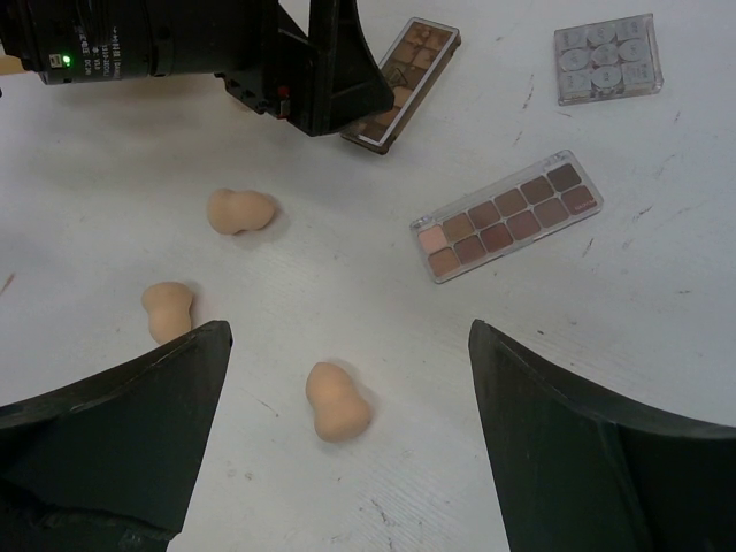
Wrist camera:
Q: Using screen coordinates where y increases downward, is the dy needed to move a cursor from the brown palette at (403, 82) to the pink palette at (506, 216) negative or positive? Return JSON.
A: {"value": "positive"}
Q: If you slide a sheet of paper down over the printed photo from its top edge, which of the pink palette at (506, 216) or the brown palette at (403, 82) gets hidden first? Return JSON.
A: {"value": "the brown palette"}
